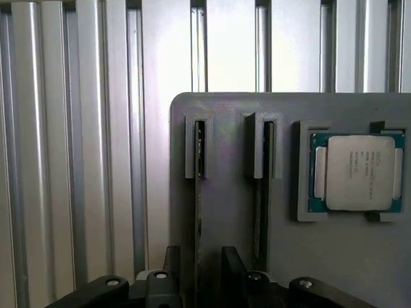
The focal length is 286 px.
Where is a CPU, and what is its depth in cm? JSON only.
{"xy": [356, 172], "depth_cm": 15.8}
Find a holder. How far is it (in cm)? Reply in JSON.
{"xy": [230, 207], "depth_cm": 17.4}
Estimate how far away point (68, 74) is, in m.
0.180
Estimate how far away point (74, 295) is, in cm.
9.2
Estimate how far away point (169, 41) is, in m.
0.177
